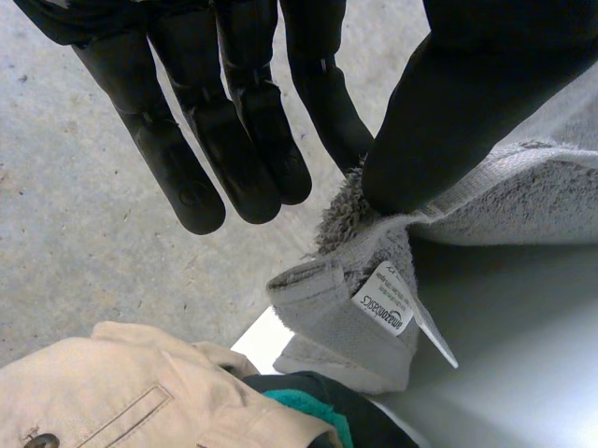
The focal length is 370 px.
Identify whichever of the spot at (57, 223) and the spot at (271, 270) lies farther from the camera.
The spot at (271, 270)
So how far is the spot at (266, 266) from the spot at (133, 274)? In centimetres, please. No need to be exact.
About 21 cm
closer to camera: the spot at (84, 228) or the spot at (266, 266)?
The spot at (84, 228)
